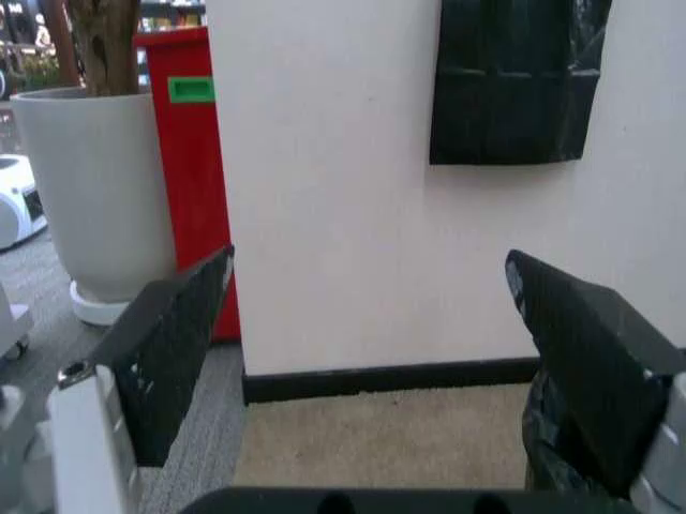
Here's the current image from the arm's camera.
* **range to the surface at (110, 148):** 77 cm
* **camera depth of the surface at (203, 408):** 78 cm
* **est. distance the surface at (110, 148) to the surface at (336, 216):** 53 cm
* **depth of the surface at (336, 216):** 68 cm
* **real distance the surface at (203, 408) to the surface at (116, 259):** 36 cm
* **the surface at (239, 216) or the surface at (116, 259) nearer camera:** the surface at (239, 216)
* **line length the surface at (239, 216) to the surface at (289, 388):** 32 cm
